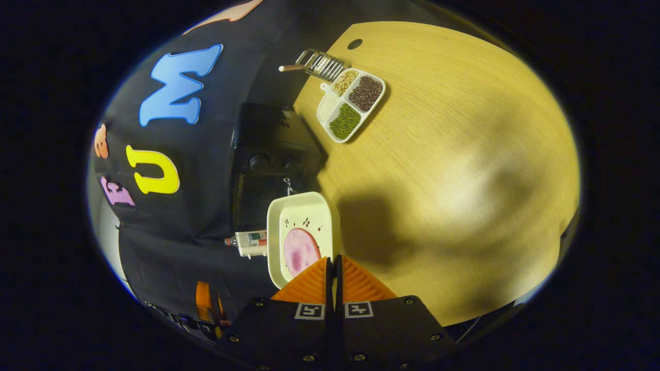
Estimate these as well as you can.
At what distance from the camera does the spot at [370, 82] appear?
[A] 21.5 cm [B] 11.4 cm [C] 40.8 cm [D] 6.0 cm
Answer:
A
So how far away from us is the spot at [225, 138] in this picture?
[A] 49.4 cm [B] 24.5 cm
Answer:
A
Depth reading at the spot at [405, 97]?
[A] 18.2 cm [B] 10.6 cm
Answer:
A
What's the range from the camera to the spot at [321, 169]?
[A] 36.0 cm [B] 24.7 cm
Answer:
A
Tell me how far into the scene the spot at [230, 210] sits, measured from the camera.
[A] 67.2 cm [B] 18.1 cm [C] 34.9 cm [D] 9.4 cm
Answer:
C
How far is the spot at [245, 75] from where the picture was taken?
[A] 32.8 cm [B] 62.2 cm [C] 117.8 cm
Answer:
A
